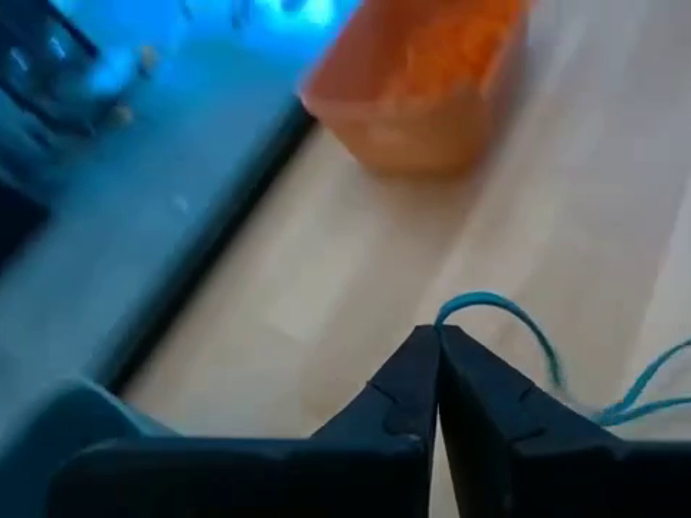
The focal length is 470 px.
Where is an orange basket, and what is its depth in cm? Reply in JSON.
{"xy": [413, 124], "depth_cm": 22.5}
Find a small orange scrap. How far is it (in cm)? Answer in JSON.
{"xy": [455, 43], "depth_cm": 29.3}
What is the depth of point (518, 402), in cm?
6.8
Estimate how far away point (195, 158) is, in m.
1.916
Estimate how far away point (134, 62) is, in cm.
249.8
